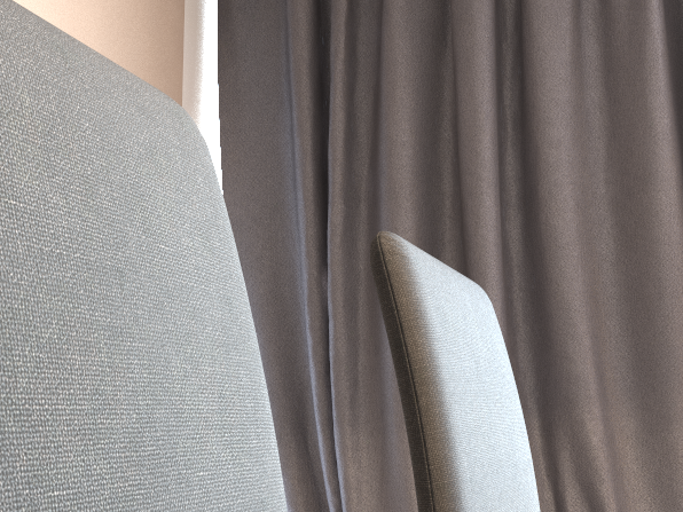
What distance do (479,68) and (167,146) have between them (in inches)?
108

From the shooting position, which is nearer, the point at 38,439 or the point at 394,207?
the point at 38,439

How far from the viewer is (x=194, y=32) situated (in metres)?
3.32

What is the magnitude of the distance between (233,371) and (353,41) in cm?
300

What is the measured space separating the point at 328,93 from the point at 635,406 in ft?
4.73

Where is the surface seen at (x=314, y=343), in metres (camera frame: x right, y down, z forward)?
(-0.08, 0.28, 3.19)

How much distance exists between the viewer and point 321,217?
3290mm

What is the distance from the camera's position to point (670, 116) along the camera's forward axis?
3027mm

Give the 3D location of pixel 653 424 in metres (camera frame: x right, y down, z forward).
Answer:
(0.93, 0.50, 2.93)

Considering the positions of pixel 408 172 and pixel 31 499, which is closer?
pixel 31 499

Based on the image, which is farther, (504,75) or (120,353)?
(504,75)

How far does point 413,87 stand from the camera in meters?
3.23

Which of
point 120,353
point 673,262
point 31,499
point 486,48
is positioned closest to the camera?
point 31,499

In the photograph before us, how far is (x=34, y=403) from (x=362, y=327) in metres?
2.85

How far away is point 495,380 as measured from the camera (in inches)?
40.2

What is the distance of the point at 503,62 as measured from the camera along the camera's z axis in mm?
3266

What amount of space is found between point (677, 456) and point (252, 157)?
66.1 inches

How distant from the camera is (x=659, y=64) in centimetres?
303

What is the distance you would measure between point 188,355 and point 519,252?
2.79 m

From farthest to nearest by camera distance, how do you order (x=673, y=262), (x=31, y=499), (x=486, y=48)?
1. (x=486, y=48)
2. (x=673, y=262)
3. (x=31, y=499)

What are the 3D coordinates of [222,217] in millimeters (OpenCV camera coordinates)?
(-59, -19, 513)

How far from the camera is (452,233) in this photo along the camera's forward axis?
3185 millimetres

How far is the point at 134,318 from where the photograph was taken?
39cm
